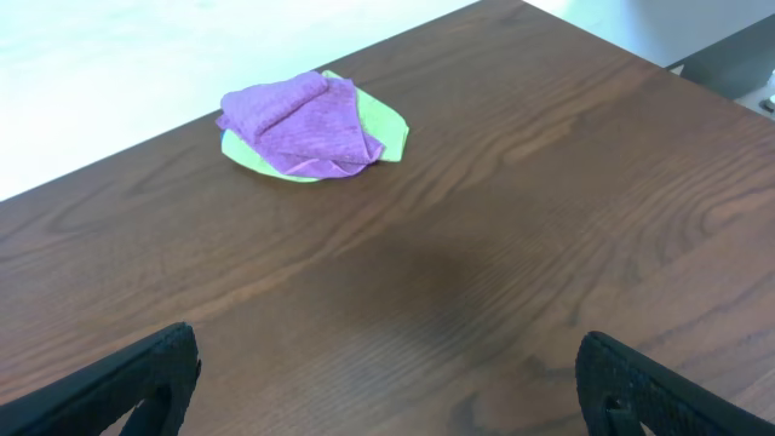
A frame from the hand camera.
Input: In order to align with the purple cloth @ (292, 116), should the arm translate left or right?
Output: left
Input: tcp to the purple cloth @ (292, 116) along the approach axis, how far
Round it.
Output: 39 cm
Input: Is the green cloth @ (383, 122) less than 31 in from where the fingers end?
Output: yes
